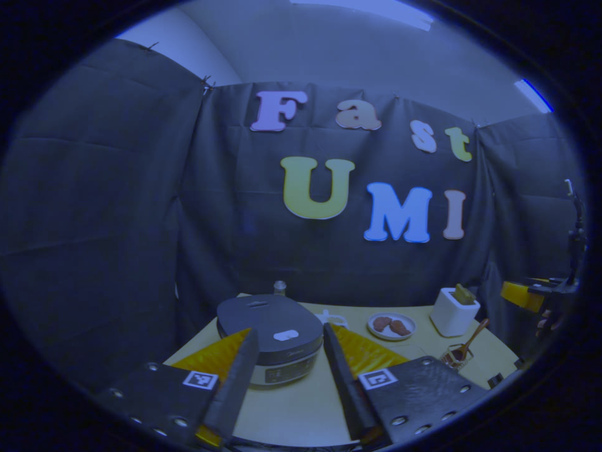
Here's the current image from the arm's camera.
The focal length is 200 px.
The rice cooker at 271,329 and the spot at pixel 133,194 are 85 cm apart.
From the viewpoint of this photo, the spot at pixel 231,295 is 102 cm away.
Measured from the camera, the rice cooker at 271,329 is 43 cm away.
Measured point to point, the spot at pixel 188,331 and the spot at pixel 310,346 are 106 cm apart.
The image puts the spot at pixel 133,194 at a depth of 66 cm.
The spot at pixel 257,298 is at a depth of 59 cm.
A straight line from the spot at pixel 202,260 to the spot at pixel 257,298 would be 58 cm long.
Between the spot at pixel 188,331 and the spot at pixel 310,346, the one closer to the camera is the spot at pixel 310,346.
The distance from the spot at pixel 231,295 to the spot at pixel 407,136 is 147 cm.
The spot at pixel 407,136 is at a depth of 95 cm.
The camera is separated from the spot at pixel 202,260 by 100 cm.
